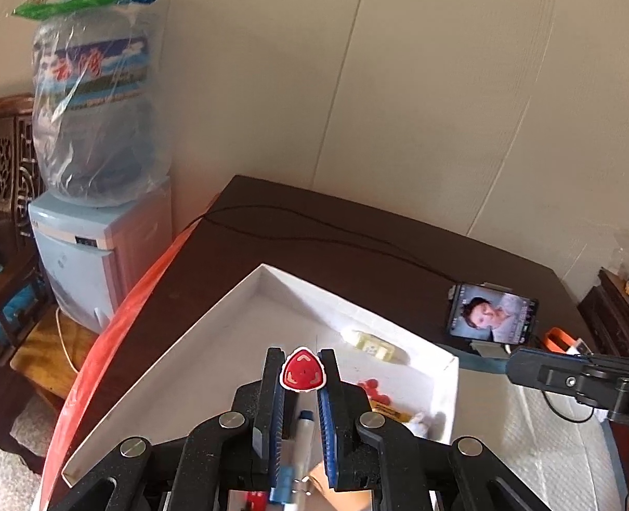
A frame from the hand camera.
### How far do you reckon the surface at (79, 125) is from the red three-cornered cap located at (302, 371)? Answer in a sentence.
My estimate is 54.7 cm.

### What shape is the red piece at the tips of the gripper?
A rounded triangle

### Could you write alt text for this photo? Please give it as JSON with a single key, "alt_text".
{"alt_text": "A black gripper with a red, white-edged piece at its tips above a white open box of small items on a dark table, with a water dispenser and a lit phone nearby."}

### In this image, which is closer: the surface at (135, 369) or the red three-cornered cap located at (302, 371)? Answer in a sentence.
That's the red three-cornered cap located at (302, 371).

### From this vantage point, how far off is the surface at (299, 298)? Tell me briefly.
Depth: 36.5 cm.

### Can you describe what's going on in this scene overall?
A black two-fingered gripper reaches over a shallow white box of assorted small items, with a red, white-edged piece at its fingertips. The box sits on a dark table, where a phone with a lit screen is propped up on the right. A water dispenser with a large plastic-wrapped bottle stands to the left, against a plain pale wall.

